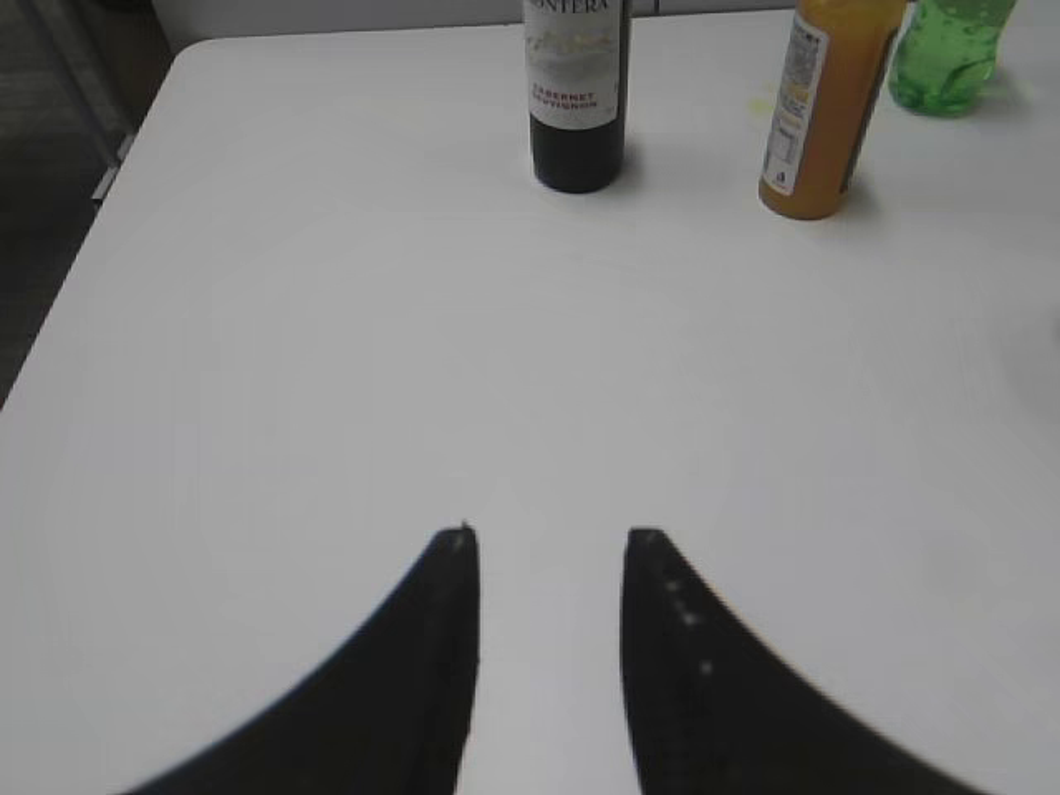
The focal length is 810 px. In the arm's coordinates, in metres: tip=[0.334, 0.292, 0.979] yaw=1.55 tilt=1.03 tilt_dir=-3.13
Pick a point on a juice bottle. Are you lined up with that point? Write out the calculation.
Juice bottle: at (840, 37)
Spot straight below the gripper: below the image
Offset right in the image ≈ 0.142 m
Offset up in the image ≈ 0.337 m
Image right, in the arm's axes = (cos(yaw), sin(yaw)) = (cos(1.55), sin(1.55)) = (0.021, 1.000)
Image up, in the arm's axes = (-sin(yaw), cos(yaw)) = (-1.000, 0.021)
Move = offset right × image right + offset up × image up = 0.142 × (0.021, 1.000) + 0.337 × (-1.000, 0.021) = (-0.334, 0.149) m
Goal = tip + move = (0.334, 0.292) + (-0.334, 0.149) = (0.000, 0.441) m
Distance to move = √((-0.334)² + 0.149²) = 0.366 m
Lined up (within 0.02 m)? 0.366 ≥ 0.02, so no
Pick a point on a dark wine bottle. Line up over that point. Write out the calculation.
Dark wine bottle: at (575, 37)
Spot straight below the gripper: below the image
Offset right in the image ≈ 0.011 m
Offset up in the image ≈ 0.360 m
Image right, in the arm's axes = (cos(yaw), sin(yaw)) = (cos(1.55), sin(1.55)) = (0.021, 1.000)
Image up, in the arm's axes = (-sin(yaw), cos(yaw)) = (-1.000, 0.021)
Move = offset right × image right + offset up × image up = 0.011 × (0.021, 1.000) + 0.360 × (-1.000, 0.021) = (-0.360, 0.019) m
Goal = tip + move = (0.334, 0.292) + (-0.360, 0.019) = (-0.026, 0.311) m
Distance to move = √((-0.360)² + 0.019²) = 0.361 m
Lined up before moving (within 0.02 m)? 0.361 ≥ 0.02, so no
